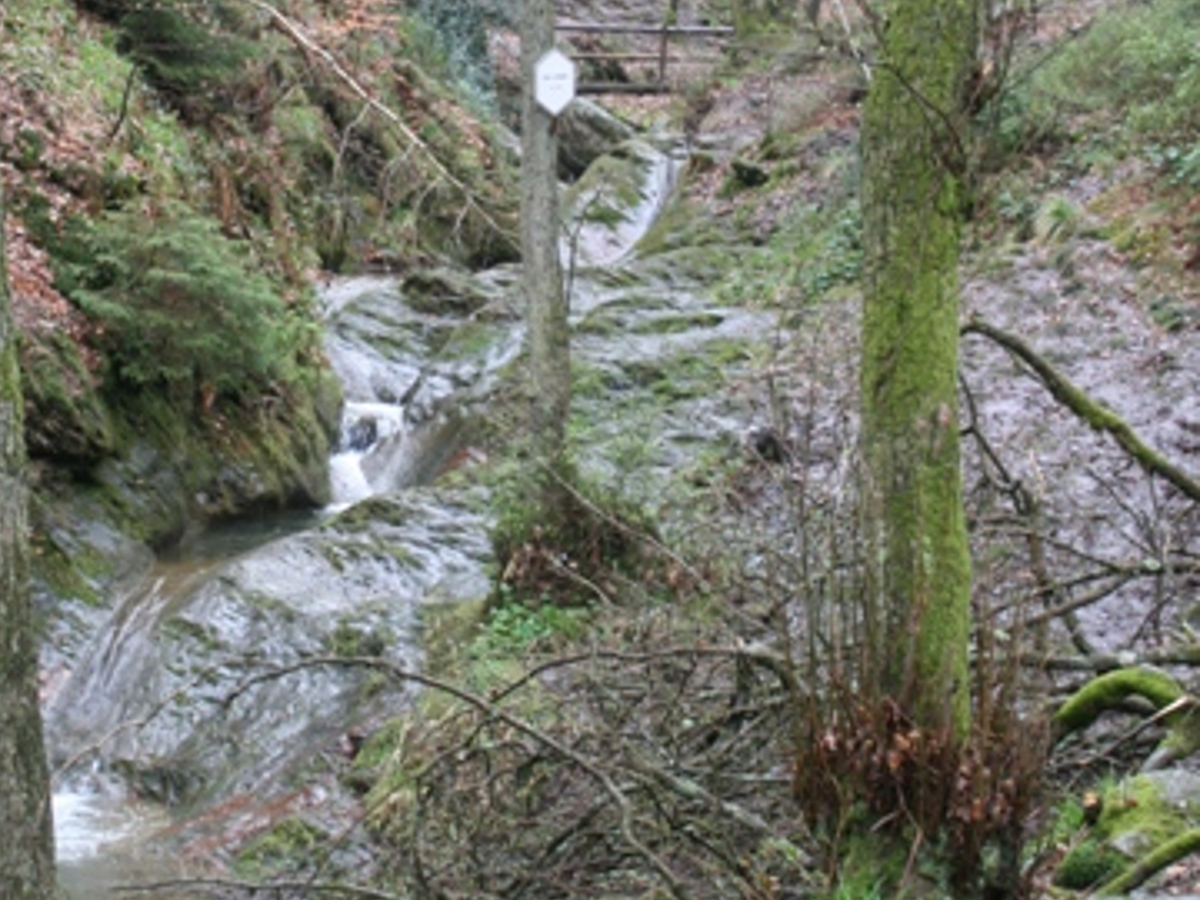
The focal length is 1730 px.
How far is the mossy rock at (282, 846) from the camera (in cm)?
710.5
